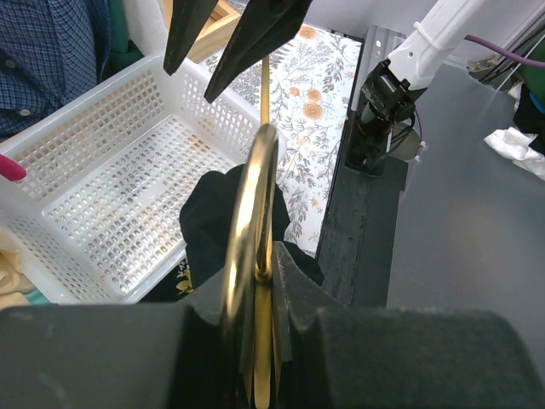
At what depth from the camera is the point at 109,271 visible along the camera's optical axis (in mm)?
470

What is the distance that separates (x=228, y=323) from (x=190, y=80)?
0.518 m

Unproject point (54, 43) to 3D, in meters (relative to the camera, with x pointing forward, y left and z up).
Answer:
(0.414, 0.265, 0.206)

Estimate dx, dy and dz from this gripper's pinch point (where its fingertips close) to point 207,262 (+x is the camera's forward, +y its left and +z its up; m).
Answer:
(0.212, 0.062, -0.042)

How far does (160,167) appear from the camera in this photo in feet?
1.793

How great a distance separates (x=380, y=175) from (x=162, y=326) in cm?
60.8

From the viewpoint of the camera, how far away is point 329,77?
680 mm

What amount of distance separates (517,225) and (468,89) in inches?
12.55

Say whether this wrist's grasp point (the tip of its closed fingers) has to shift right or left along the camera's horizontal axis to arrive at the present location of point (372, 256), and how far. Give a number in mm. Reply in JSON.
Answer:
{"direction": "right", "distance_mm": 173}

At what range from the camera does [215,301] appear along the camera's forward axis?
81 millimetres

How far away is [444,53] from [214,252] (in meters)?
0.407

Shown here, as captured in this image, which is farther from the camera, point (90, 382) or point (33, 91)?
point (33, 91)

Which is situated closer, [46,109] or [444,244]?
[46,109]

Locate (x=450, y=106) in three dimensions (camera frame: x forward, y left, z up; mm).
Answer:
(697, -390, 214)

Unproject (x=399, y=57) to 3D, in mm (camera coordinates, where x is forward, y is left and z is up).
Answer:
(483, -196, 219)

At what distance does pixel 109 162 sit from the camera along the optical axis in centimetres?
53.7

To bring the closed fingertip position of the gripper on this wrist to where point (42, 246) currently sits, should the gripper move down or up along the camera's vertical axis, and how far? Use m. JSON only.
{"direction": "down", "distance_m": 0.031}

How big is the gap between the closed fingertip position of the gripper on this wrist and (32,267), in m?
0.336

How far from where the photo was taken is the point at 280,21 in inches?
8.14

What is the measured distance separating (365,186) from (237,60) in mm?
440

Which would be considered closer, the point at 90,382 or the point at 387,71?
the point at 90,382

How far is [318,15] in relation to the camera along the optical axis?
2.502ft

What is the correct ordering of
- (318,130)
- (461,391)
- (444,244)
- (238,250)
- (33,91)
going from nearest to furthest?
(461,391), (238,250), (33,91), (444,244), (318,130)

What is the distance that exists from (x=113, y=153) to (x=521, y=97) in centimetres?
81.4

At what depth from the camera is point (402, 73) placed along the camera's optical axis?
0.491m

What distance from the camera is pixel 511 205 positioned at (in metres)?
0.614

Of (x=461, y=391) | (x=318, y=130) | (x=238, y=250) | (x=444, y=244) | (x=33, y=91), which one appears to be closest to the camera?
(x=461, y=391)
